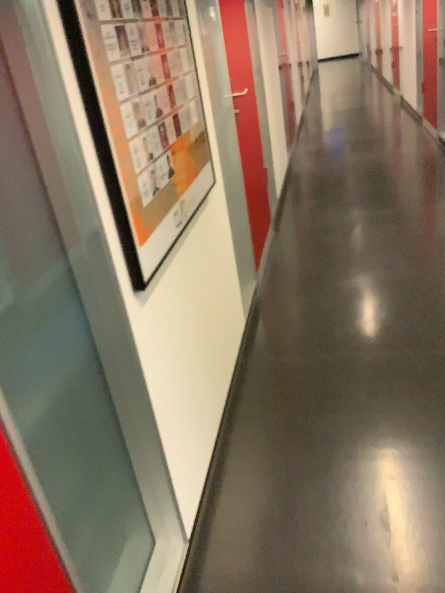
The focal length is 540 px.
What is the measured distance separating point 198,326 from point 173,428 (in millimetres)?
391

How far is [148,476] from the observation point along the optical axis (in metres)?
1.40

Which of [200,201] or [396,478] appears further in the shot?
[200,201]

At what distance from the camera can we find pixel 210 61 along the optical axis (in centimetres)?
211

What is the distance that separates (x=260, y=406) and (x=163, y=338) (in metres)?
0.80

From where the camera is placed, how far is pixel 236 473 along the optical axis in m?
1.82

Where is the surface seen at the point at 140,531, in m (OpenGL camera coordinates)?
(-0.22, -0.63, -1.45)

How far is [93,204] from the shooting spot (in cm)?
108

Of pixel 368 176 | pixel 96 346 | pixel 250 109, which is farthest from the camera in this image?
pixel 368 176

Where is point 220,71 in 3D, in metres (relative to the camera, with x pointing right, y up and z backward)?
(-0.01, 1.02, -2.44)

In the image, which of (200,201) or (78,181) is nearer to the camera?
(78,181)

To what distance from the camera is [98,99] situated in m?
1.08

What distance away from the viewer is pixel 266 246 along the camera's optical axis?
3.58 meters

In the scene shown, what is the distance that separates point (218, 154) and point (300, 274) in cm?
110

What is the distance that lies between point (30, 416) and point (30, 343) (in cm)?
15

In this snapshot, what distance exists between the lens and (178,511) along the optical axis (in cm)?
152

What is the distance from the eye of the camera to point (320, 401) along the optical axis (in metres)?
2.11

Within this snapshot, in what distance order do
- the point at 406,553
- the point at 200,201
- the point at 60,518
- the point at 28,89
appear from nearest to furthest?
the point at 60,518 → the point at 28,89 → the point at 406,553 → the point at 200,201

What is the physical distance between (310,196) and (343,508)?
326 cm

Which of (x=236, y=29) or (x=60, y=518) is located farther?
(x=236, y=29)

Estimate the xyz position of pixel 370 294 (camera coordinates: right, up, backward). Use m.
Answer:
(0.78, 0.01, -2.84)

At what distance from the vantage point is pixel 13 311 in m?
0.94

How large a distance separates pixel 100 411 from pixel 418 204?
340 cm
